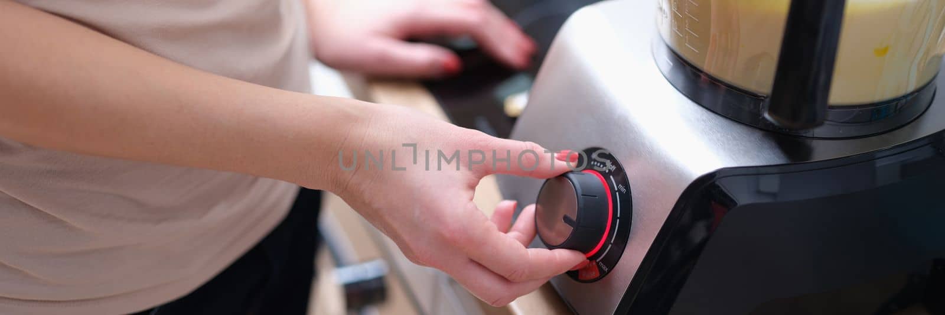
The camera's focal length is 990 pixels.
Q1. Estimate, in the real 3D scene, the distance from the black knob seen at <574, 212> to the red illuminated ring seen at <608, 212>.
A. 0.8 inches B. 1.4 inches
A1. A

Q2. For my lab report, what is the width of the black knob seen at <574, 212>?
A. 1.8 inches B. 3.2 inches
A2. A

Q3. How far away from the viewer does the black knob seen at <574, 212> sit?
A. 14.6 inches B. 22.4 inches C. 9.5 inches
A3. B

Q4. Estimate depth: the red illuminated ring seen at <608, 212>.
A. 4.8 inches B. 2.2 inches C. 10.4 inches D. 22.5 inches
A4. D

